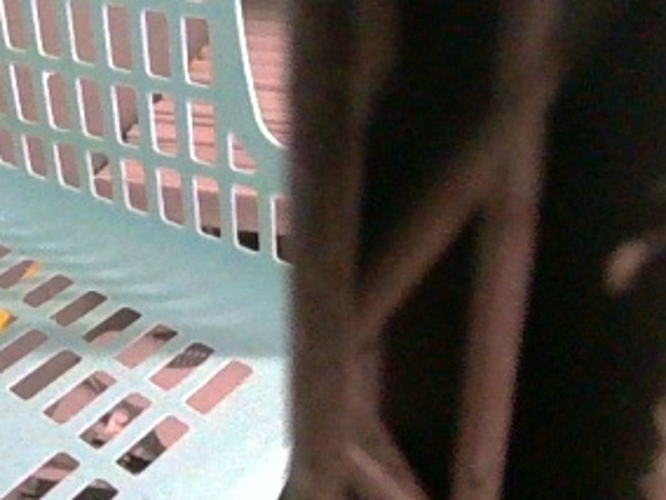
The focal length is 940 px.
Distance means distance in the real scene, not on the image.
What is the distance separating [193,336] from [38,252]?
74mm

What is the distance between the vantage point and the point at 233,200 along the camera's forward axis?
292 mm

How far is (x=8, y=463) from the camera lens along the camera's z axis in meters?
0.255

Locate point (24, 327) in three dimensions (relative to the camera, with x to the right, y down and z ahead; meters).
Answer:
(-0.098, 0.025, 0.299)

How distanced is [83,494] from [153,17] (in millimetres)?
144

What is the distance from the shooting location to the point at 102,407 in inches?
10.65

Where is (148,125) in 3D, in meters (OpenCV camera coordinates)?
(-0.059, -0.040, 0.298)

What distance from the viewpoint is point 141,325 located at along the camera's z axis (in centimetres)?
29.6

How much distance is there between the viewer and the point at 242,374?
0.915 ft

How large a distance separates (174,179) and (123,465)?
10.3 cm

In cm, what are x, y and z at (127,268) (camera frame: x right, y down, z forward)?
(-7.0, 0.6, 31.7)

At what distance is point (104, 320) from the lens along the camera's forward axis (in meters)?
0.299

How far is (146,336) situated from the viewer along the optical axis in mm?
293

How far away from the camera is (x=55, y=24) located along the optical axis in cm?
31.2

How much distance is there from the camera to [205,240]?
1.067 feet
